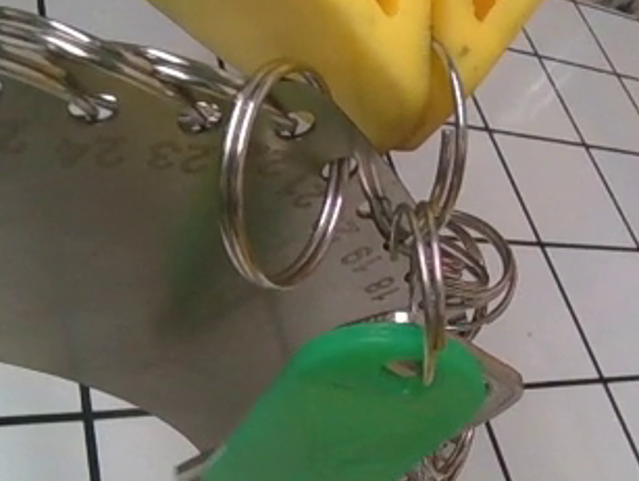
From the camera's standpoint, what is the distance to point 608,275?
54.5 centimetres

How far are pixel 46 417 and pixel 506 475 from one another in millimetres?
221

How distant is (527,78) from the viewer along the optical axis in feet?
2.149

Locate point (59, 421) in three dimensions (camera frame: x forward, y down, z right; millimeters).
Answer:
(327, 70, -100)

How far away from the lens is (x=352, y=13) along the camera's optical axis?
8.0 centimetres

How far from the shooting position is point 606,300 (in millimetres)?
528

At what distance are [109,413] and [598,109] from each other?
0.502 metres

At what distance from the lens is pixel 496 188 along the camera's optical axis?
54.6cm

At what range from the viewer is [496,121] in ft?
1.955

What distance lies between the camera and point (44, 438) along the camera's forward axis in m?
0.321

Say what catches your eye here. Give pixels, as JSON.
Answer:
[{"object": "keys", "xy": [346, 417]}]

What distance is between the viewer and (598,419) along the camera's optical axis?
0.459 meters

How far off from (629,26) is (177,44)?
0.524 metres

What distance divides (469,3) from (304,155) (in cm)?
2.5

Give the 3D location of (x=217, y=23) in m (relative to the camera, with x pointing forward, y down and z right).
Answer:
(0.096, -0.025, -0.012)
